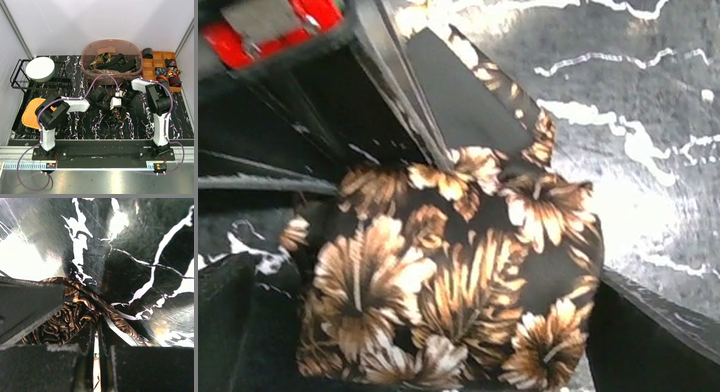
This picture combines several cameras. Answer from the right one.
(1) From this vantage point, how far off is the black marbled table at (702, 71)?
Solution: 7 inches from the camera.
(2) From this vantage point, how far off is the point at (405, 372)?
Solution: 4 inches from the camera.
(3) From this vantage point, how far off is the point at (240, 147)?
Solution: 5 inches from the camera.
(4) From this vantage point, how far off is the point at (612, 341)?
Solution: 5 inches from the camera.
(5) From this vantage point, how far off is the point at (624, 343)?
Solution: 5 inches from the camera.
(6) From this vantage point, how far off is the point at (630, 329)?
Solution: 4 inches from the camera.
